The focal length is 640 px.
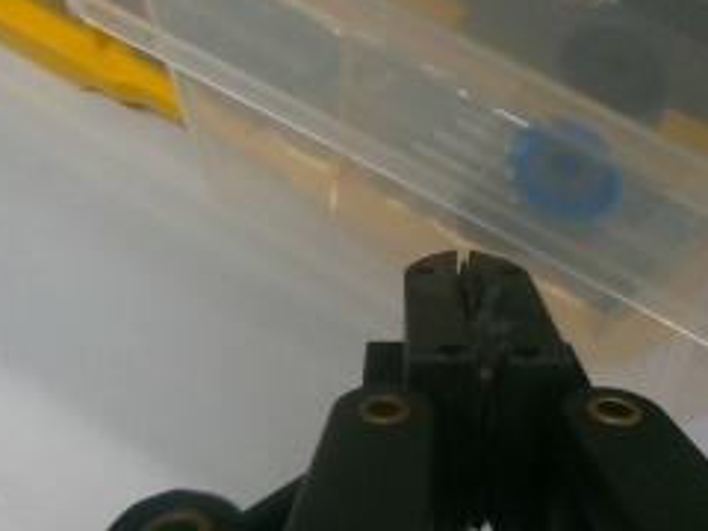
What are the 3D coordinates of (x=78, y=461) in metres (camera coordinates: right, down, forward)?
(-0.100, 0.072, 0.240)

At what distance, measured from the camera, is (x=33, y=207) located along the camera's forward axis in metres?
0.282

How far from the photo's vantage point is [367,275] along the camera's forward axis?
0.907ft

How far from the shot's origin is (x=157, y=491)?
0.237 metres

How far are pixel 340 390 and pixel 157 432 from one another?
0.231ft

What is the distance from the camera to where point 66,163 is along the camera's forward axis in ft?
0.959

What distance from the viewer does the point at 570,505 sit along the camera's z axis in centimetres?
7.2

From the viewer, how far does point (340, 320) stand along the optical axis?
0.879 ft

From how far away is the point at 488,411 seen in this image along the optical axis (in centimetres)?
8.2

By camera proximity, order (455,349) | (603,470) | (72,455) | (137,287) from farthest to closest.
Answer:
(137,287)
(72,455)
(455,349)
(603,470)

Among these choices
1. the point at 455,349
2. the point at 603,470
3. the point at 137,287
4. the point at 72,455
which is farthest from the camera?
the point at 137,287

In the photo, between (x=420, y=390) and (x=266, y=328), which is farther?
(x=266, y=328)

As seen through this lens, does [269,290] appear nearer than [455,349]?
No

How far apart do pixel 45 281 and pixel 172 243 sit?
0.052 metres

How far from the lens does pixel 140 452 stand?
0.795 feet

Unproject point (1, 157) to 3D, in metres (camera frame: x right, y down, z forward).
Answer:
(-0.154, -0.047, 0.291)

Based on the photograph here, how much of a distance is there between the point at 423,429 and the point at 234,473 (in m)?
0.188

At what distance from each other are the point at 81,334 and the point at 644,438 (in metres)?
0.238

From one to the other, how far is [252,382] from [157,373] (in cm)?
3.7

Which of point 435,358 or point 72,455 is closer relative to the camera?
point 435,358

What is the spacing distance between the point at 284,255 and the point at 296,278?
0.012m

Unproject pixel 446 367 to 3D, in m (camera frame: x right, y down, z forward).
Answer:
(0.012, 0.013, 0.081)

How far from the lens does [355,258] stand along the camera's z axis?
28.0cm
